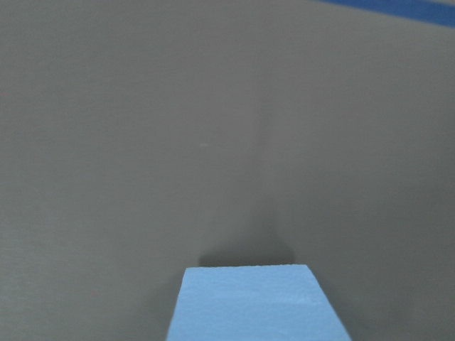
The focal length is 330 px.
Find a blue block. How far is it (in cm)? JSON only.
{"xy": [271, 302], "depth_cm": 12.8}
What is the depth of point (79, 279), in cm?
17.4
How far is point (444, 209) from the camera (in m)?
0.174
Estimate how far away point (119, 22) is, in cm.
15.8
